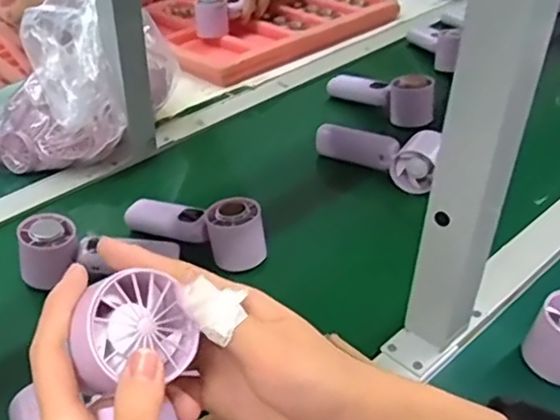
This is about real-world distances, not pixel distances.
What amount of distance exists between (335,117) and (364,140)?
216 mm

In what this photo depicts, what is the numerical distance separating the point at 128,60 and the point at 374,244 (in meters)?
0.380

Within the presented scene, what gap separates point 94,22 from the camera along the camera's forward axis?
70.6 centimetres

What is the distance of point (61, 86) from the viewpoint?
745 mm

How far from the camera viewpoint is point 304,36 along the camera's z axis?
1061 millimetres

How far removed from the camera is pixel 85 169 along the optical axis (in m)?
0.760

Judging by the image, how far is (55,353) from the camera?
0.264 metres

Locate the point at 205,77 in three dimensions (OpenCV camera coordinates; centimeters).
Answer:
(-11.8, -19.9, 94.6)

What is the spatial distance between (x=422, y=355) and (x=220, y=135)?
677 millimetres

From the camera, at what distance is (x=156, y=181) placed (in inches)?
33.42

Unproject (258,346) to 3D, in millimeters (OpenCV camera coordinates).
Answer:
(-11, 62, 285)

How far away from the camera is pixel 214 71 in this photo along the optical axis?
94.1 centimetres

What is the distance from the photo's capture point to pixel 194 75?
94.9cm

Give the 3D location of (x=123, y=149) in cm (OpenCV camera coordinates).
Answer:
(-19.7, -7.5, 76.7)

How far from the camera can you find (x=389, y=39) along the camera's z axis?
42.40 inches

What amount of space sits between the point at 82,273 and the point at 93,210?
56.0 cm
